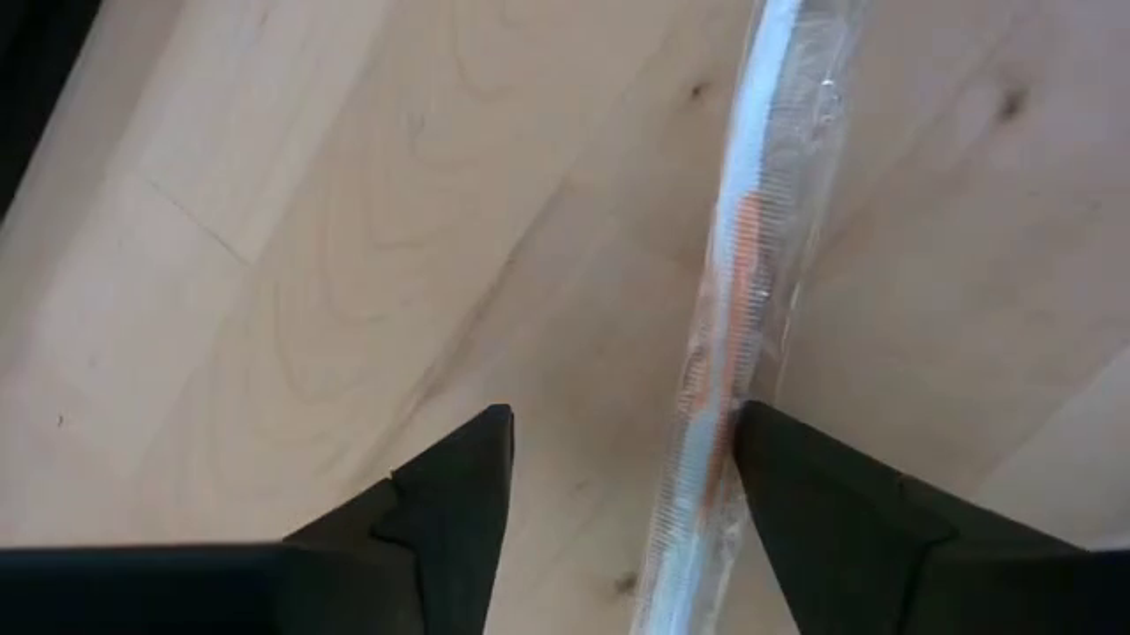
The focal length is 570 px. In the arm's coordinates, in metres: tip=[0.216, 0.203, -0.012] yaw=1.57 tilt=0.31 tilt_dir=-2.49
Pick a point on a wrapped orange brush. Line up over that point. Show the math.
Wrapped orange brush: pixel (733, 336)
Spot straight below the gripper: (622, 422)
Gap right in the picture ≈ 0.019 m
Gap up in the picture ≈ 0.019 m
Picture right, in the arm's axes = (cos(yaw), sin(yaw)) = (cos(1.57), sin(1.57)) = (0.001, 1.000)
Picture up, in the arm's axes = (-sin(yaw), cos(yaw)) = (-1.000, 0.001)
Move = gap right * picture right + gap up * picture up = 0.019 * (0.001, 1.000) + 0.019 * (-1.000, 0.001) = (-0.019, 0.019) m
Goal = tip + move = (0.216, 0.203) + (-0.019, 0.019) = (0.197, 0.222) m
Distance to move = sqrt((-0.019)^2 + 0.019^2) = 0.027 m
Already lined up (within 0.02 m)? 0.027 >= 0.02, so no
